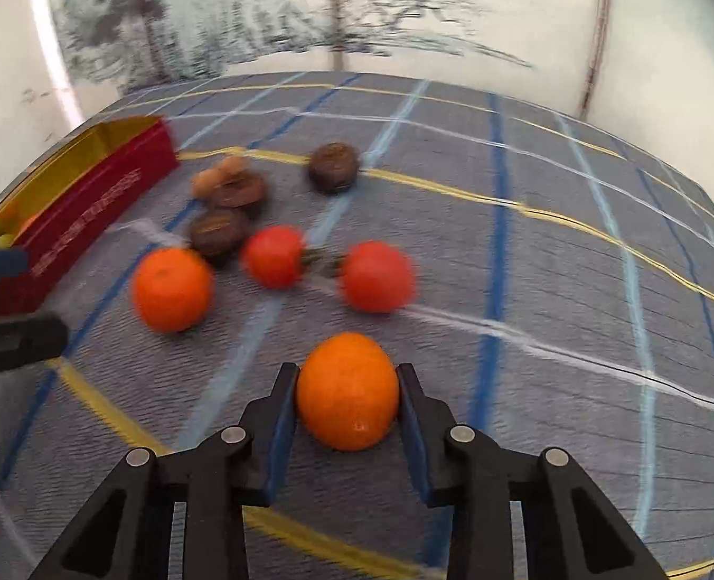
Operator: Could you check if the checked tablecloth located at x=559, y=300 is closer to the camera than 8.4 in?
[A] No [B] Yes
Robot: B
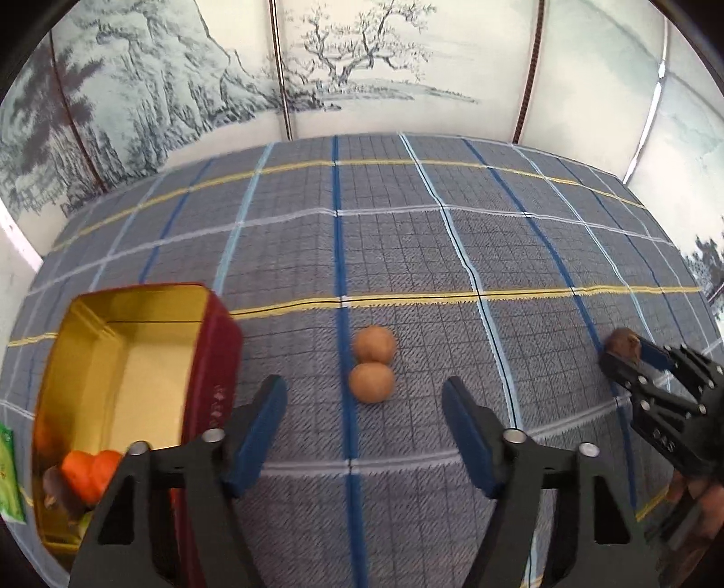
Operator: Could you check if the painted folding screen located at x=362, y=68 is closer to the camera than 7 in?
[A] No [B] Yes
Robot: A
